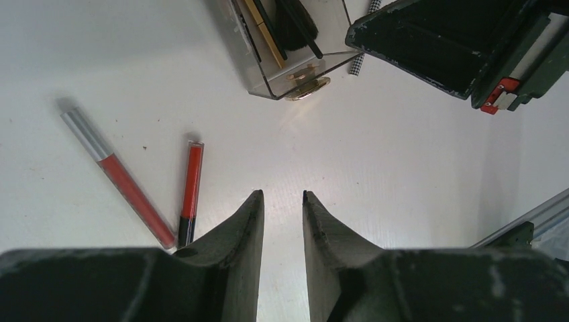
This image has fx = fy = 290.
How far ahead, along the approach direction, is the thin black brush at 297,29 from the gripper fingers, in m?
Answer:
0.158
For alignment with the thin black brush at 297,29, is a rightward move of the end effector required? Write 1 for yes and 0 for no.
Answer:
1
